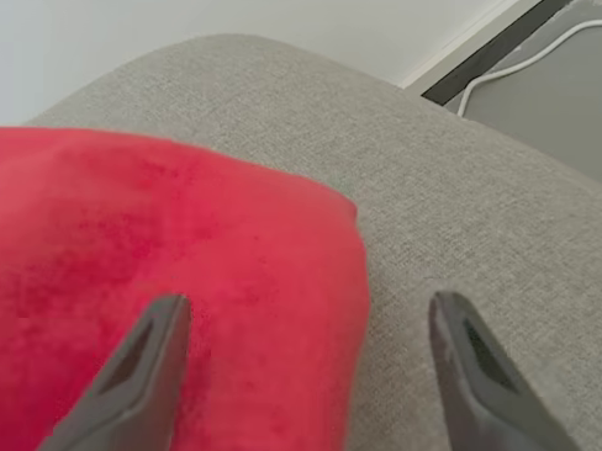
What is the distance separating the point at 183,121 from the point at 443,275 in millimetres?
141

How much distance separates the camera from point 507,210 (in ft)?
0.551

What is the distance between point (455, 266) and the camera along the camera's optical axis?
16.1 cm

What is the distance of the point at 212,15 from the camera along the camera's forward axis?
0.499 meters

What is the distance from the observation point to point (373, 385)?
0.474ft

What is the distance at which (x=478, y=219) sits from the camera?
0.558 feet

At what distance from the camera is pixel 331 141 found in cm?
21.8

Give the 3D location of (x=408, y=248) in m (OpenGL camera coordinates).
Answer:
(0.031, -0.007, -0.172)

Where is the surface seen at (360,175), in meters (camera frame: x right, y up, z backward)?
(0.020, 0.016, -0.201)

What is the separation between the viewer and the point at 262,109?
0.807 ft

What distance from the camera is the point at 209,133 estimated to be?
0.245 meters

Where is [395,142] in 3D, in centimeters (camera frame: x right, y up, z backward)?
(3.2, 2.7, -20.7)

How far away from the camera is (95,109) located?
0.288 metres
